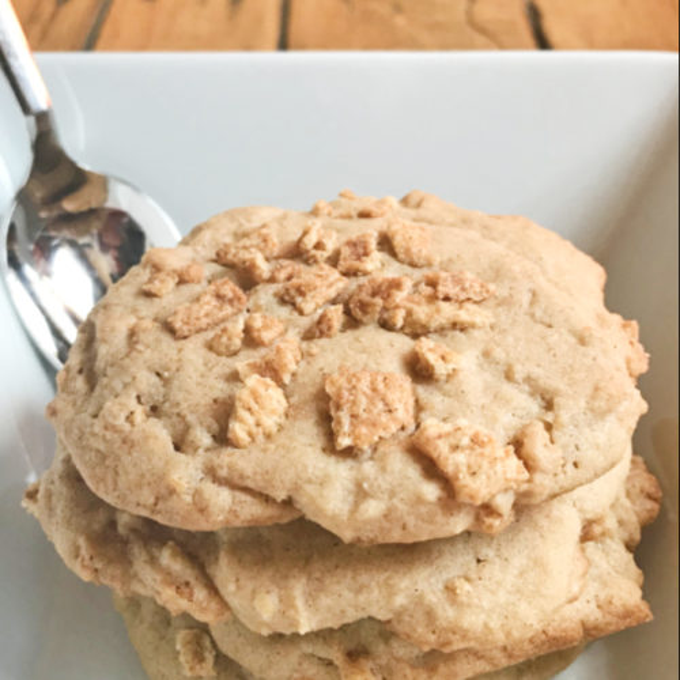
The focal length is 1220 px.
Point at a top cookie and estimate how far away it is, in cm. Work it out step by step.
Location: (354, 371)
Opposite edges: (60, 388), (643, 355)
Size in pixels = sqrt((643 - 60)^2 + (388 - 355)^2) = 584 px
Physical size: about 8.1 cm
Distance = focal length * physical size / size in pixels = 1220 * 8.1 / 584 = 16.9 cm
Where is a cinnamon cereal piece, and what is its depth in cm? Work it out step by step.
Location: (471, 460)
Opposite edges: (418, 429), (517, 487)
Size in pixels = sqrt((517 - 418)^2 + (487 - 429)^2) = 115 px
Physical size: about 1.5 cm
Distance = focal length * physical size / size in pixels = 1220 * 1.5 / 115 = 15.9 cm
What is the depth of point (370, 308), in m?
0.177
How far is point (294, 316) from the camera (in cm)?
18.0
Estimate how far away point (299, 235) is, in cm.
19.8
